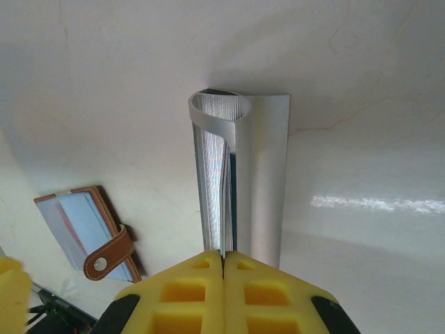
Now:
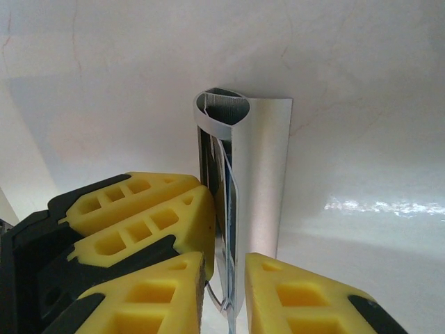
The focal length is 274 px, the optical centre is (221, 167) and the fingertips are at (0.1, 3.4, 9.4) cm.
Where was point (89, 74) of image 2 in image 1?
[78, 44]
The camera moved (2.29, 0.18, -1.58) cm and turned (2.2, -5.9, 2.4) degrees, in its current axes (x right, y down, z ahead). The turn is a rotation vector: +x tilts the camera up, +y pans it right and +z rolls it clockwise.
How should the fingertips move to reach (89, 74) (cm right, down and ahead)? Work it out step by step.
Match in image 1: (78, 44)
Lens distortion: small
With the camera's turn undone = (78, 44) rotated by (-2.2, 5.9, -2.4) degrees = (110, 67)
Shift in x = 110 − 89 = 21 px
Pixels from centre = 110 − 221 = -111 px
Depth = (focal length × move right − pixels from centre × move ahead) ÷ shift = (274 × 2.29 − (-111) × (-1.58)) ÷ 21 = (627.46 − 175.38) ÷ 21 = 452.08 ÷ 21 = 21.5 cm
Right of the camera = (x − centre x) × depth ÷ focal length = (89 − 221) × 21.5 ÷ 274 = -10.4 cm
Down from the camera = (y − centre y) × depth ÷ focal length = (74 − 167) × 21.5 ÷ 274 = -7.3 cm
From the fingertips = (right, down, depth) − fingertips = (-10.4, -7.3, 21.5) − (0.1, 3.4, 9.4) = (-10.5, -10.7, 12.1) cm
Between the fingers? no
